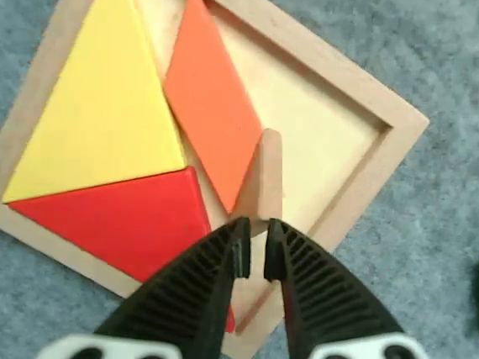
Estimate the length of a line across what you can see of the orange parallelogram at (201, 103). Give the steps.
Physical size ≈ 2.6 cm
Edges: (174, 116), (243, 84)
Size in the image = √((243 − 174)² + (116 − 84)²) = 76 px
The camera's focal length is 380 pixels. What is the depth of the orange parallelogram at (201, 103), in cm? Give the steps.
Distance = focal length × physical size / size in the image = 380 × 2.6 / 76 = 13.0 cm
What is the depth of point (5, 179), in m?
0.132
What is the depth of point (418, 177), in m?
0.145
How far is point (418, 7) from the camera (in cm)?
13.0
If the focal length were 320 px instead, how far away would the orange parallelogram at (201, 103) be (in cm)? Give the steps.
Distance = focal length × physical size / size in the image = 320 × 2.6 / 76 = 10.9 cm
